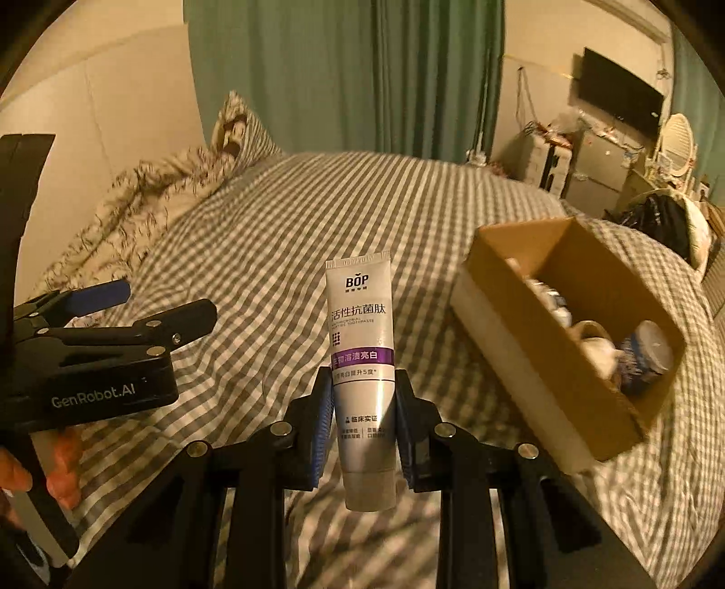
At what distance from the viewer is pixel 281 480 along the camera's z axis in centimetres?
6.1

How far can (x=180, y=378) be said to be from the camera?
23.3 centimetres

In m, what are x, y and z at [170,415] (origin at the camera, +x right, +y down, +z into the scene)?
(-0.174, 0.101, 0.195)

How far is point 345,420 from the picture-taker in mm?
107

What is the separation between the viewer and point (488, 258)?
8.12 inches

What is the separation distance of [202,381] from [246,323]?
8.9 centimetres

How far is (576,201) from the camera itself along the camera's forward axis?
1312 mm

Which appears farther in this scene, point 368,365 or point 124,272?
point 124,272

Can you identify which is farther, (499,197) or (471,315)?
(499,197)

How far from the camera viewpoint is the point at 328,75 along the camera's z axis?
1.13 meters

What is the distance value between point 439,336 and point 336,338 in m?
0.19

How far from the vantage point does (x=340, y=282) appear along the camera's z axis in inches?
4.89

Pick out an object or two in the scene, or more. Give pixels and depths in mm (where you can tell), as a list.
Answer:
- TV (616,98)
- white toothpaste tube (361,345): 110 mm
- open cardboard box (499,313): 205 mm

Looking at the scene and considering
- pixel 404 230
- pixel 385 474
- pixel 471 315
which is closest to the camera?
pixel 385 474

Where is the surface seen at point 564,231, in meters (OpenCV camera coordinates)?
(0.249, -0.090, 0.270)

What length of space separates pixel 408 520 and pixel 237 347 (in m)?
0.24

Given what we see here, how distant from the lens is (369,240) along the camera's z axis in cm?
39.0

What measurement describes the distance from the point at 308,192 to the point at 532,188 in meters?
0.48
